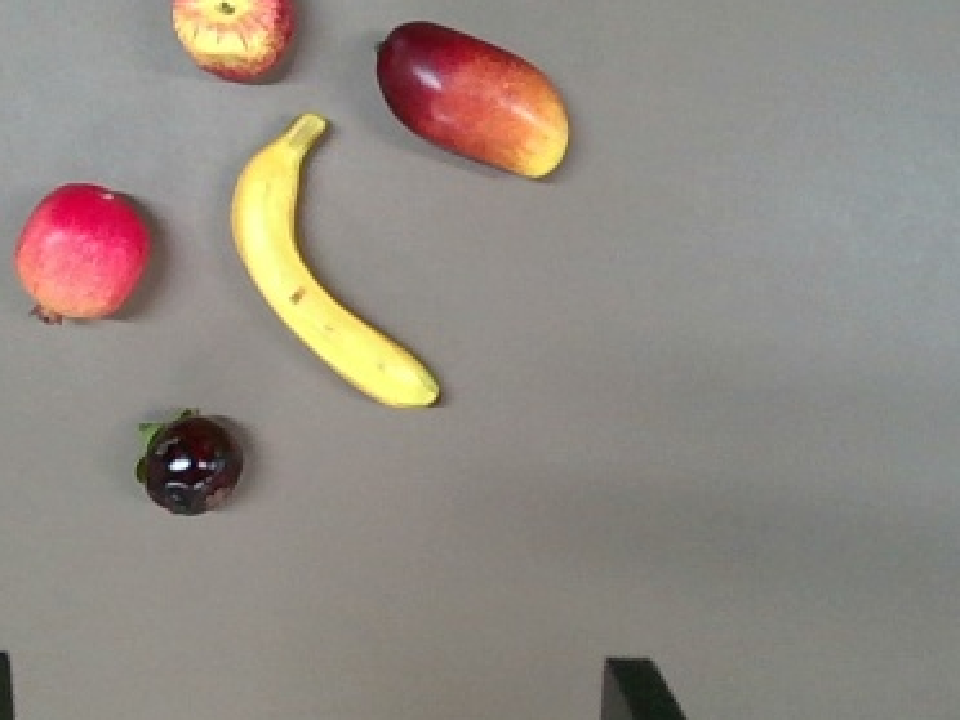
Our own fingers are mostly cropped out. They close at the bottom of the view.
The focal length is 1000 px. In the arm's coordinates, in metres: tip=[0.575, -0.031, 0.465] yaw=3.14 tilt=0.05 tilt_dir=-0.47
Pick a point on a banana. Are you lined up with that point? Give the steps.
Banana: pixel (347, 344)
Spot straight below the gripper: (388, 387)
Gap right in the image ≈ -0.025 m
Gap up in the image ≈ 0.026 m
Image right, in the arm's axes = (cos(yaw), sin(yaw)) = (cos(3.14), sin(3.14)) = (-1.000, 0.002)
Image up, in the arm's axes = (-sin(yaw), cos(yaw)) = (-0.002, -1.000)
Move = gap right × image right + gap up × image up = -0.025 × (-1.000, 0.002) + 0.026 × (-0.002, -1.000) = (0.025, -0.026) m
New position = tip + move = (0.575, -0.031) + (0.025, -0.026) = (0.600, -0.057) m
Length of the move = √(0.025² + (-0.026)²) = 0.036 m
Lined up (within 0.02 m)? 0.036 ≥ 0.02, so no
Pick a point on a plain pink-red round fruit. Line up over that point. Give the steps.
Plain pink-red round fruit: pixel (83, 243)
Spot straight below the gripper: (388, 387)
Gap right in the image ≈ -0.171 m
Gap up in the image ≈ 0.088 m
Image right, in the arm's axes = (cos(yaw), sin(yaw)) = (cos(3.14), sin(3.14)) = (-1.000, 0.002)
Image up, in the arm's axes = (-sin(yaw), cos(yaw)) = (-0.002, -1.000)
Move = gap right × image right + gap up × image up = -0.171 × (-1.000, 0.002) + 0.088 × (-0.002, -1.000) = (0.171, -0.088) m
New position = tip + move = (0.575, -0.031) + (0.171, -0.088) = (0.746, -0.119) m
Length of the move = √(0.171² + (-0.088)²) = 0.192 m
Already lined up (within 0.02 m)? 0.192 ≥ 0.02, so no
